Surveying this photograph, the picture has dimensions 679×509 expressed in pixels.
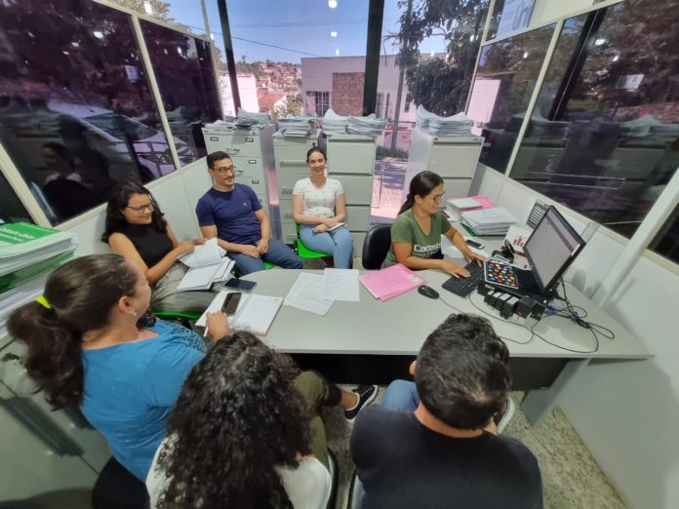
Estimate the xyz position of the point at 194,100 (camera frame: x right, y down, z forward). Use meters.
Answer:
(-1.41, -1.50, 2.62)

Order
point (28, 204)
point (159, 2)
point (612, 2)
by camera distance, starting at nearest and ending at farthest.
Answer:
point (28, 204)
point (612, 2)
point (159, 2)

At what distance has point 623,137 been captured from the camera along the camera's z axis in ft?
4.88

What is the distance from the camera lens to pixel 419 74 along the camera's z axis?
9.23 feet

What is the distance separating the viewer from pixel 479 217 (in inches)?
81.6

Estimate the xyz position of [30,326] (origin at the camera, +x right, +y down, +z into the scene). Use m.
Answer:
(-0.87, 0.20, 0.76)

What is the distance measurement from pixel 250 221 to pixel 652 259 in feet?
8.14

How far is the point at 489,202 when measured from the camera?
91.4 inches

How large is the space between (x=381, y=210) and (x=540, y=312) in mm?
2452

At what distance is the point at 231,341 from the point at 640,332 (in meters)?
1.77

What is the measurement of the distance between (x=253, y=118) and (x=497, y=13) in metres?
2.50

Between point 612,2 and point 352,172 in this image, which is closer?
point 612,2

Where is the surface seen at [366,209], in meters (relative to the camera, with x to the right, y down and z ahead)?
(0.28, -0.47, 2.80)

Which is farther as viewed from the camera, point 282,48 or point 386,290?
point 282,48

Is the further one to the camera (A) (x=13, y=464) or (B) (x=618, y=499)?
(B) (x=618, y=499)

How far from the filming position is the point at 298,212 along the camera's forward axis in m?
2.49

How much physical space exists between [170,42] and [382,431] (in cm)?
309

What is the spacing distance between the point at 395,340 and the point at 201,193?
242cm

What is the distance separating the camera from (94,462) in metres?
1.28

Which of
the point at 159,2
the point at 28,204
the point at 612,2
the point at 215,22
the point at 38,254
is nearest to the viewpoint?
the point at 38,254

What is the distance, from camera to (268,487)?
1.90 feet

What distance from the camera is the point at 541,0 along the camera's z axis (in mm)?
2139

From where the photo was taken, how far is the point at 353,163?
257 cm
